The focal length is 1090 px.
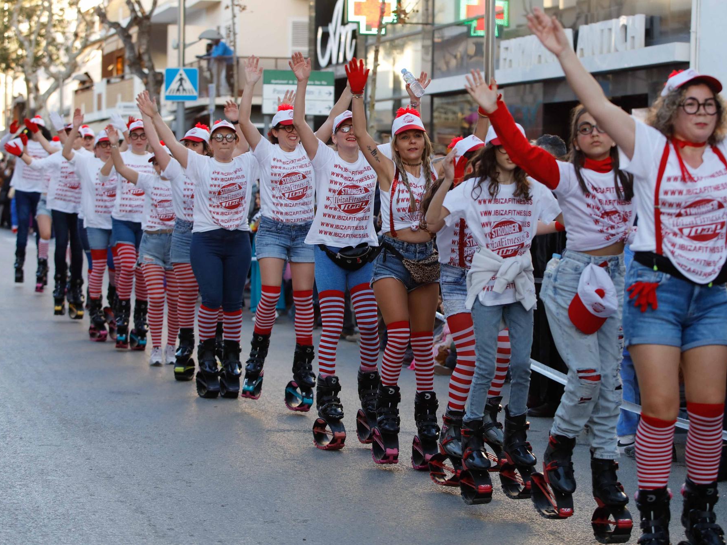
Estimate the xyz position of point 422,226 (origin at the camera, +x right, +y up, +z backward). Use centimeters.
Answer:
(35, 27, -652)

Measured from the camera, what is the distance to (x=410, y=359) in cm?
1105

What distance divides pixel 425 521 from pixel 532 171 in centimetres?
185

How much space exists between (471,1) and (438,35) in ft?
8.00

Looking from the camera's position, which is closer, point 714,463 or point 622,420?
point 714,463

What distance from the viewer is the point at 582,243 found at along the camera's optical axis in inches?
205

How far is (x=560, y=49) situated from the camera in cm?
456

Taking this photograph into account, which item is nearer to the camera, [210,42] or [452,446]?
[452,446]

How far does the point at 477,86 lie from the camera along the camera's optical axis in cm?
513

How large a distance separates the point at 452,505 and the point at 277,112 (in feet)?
12.5

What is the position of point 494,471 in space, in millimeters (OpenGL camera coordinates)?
(737, -1119, -6143)

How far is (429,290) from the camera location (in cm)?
666

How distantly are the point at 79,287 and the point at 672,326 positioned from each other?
10.3 meters

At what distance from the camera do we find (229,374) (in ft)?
28.9

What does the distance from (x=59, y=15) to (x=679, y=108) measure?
4545cm

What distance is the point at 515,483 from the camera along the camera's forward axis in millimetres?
5728

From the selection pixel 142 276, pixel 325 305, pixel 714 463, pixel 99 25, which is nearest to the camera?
pixel 714 463

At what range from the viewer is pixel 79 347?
37.2 ft

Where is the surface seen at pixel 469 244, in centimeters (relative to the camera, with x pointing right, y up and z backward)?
(60, 16, -618)

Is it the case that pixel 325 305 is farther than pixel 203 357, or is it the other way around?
pixel 203 357

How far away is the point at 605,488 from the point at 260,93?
36.4 metres

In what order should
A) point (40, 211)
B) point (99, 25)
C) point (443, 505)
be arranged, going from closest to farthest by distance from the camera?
point (443, 505) → point (40, 211) → point (99, 25)

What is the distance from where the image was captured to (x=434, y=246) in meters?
6.66
